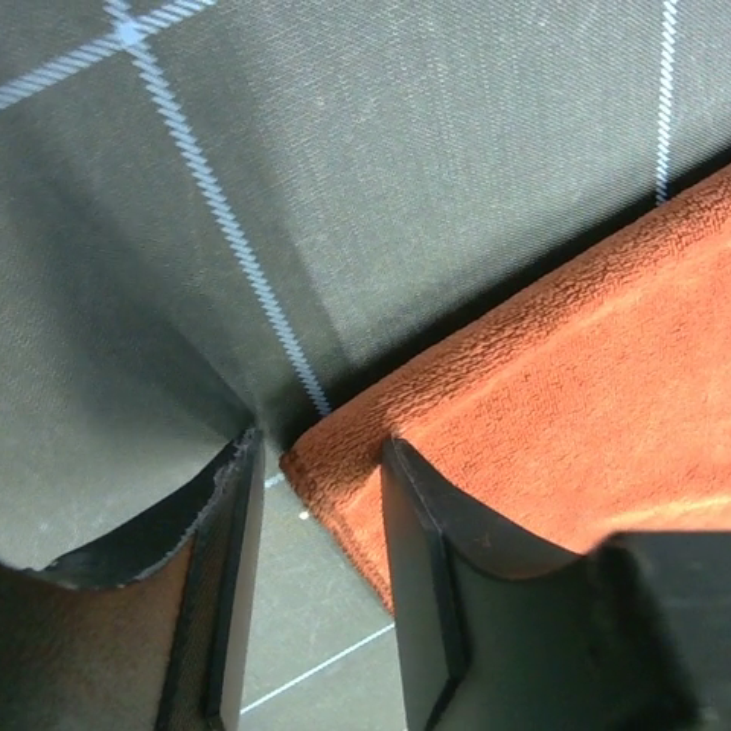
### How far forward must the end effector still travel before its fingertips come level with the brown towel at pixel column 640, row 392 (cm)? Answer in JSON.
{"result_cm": 3.5}

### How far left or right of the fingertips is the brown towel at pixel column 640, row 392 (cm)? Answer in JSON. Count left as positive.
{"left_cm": -10.3}

